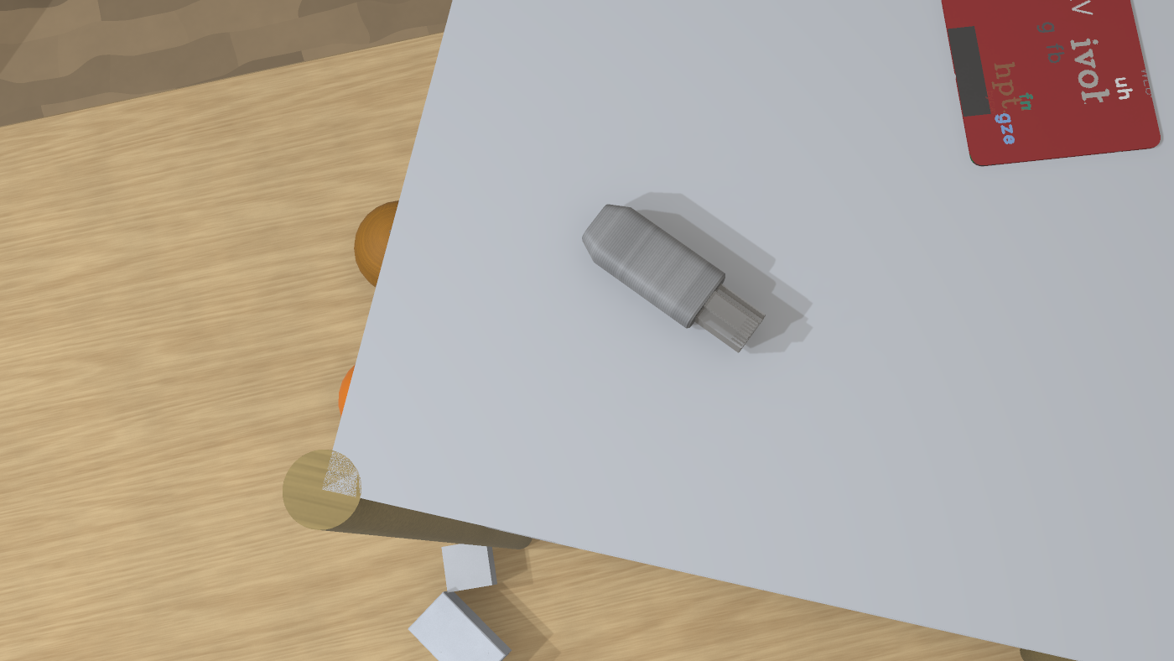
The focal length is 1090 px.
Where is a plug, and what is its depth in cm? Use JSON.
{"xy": [669, 275], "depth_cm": 29.4}
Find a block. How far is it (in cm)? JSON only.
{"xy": [468, 567], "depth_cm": 80.9}
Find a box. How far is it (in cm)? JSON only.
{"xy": [457, 632], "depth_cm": 78.8}
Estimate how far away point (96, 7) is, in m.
1.664
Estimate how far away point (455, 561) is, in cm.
81.1
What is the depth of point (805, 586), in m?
0.288
